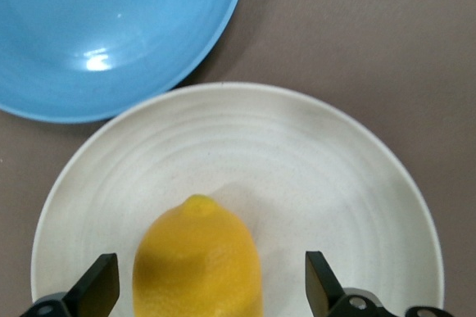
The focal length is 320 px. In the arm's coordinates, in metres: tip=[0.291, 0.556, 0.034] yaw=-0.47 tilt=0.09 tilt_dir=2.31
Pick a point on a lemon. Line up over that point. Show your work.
Lemon: pixel (198, 277)
Spot straight below the gripper: (212, 257)
Gap right in the image ≈ -0.002 m
Gap up in the image ≈ 0.004 m
Image right, in the arm's axes = (cos(yaw), sin(yaw)) = (cos(-0.47), sin(-0.47)) = (0.892, -0.453)
Image up, in the arm's axes = (-sin(yaw), cos(yaw)) = (0.453, 0.892)
Move = gap right * image right + gap up * image up = -0.002 * (0.892, -0.453) + 0.004 * (0.453, 0.892) = (0.000, 0.004) m
Target = tip + move = (0.291, 0.556) + (0.000, 0.004) = (0.291, 0.560) m
Length of the move = sqrt(0.000^2 + 0.004^2) = 0.004 m
Lined up before the move (within 0.02 m)? 0.004 < 0.02, so yes
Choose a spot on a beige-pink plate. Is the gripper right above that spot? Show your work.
Beige-pink plate: pixel (313, 157)
Spot straight below the gripper: (212, 257)
Gap right in the image ≈ 0.053 m
Gap up in the image ≈ 0.050 m
Image right, in the arm's axes = (cos(yaw), sin(yaw)) = (cos(-0.47), sin(-0.47)) = (0.892, -0.453)
Image up, in the arm's axes = (-sin(yaw), cos(yaw)) = (0.453, 0.892)
Move = gap right * image right + gap up * image up = 0.053 * (0.892, -0.453) + 0.050 * (0.453, 0.892) = (0.070, 0.021) m
Target = tip + move = (0.291, 0.556) + (0.070, 0.021) = (0.361, 0.577) m
Length of the move = sqrt(0.070^2 + 0.021^2) = 0.073 m
Lined up (within 0.02 m)? 0.073 >= 0.02, so no
